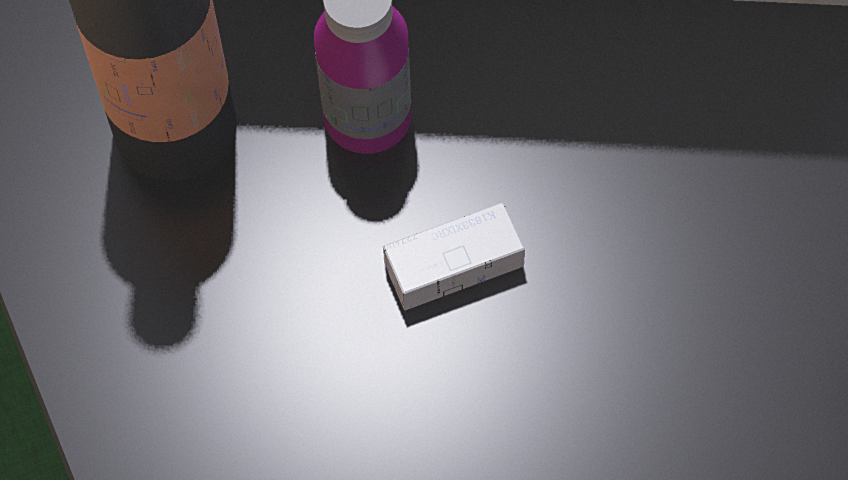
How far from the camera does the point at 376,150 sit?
3.225 ft

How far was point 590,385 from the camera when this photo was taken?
3.056 feet

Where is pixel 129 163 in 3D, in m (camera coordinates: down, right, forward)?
(-0.037, -0.142, 0.981)

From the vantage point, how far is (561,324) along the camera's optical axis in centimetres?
94.5

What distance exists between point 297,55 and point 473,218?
134 millimetres

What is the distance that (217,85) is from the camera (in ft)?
3.062

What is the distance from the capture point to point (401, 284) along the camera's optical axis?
932 millimetres

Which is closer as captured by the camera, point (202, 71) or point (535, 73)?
point (202, 71)

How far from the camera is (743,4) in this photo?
3.337ft

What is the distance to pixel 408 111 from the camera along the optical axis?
0.976 m

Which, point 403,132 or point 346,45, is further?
point 403,132

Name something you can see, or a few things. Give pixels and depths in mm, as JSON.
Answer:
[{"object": "box", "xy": [454, 256], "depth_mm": 938}]

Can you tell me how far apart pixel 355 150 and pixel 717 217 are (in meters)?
0.176

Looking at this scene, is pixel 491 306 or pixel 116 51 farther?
pixel 491 306

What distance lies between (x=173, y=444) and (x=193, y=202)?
4.81 inches

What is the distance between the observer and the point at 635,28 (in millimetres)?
1012

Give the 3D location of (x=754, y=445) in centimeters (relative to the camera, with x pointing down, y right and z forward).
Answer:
(9.2, 14.9, 91.8)

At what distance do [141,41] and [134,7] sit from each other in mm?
21
